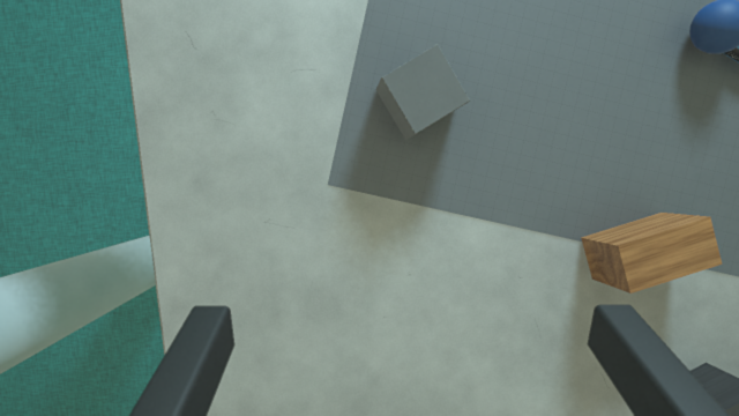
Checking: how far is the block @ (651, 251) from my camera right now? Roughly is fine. About 352 millimeters
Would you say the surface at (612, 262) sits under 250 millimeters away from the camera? No
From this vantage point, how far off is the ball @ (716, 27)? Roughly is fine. About 368 millimeters
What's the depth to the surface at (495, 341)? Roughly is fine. About 403 millimeters
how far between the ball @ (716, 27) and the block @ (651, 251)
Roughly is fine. About 175 millimeters
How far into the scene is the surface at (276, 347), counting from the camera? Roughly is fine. About 390 millimeters
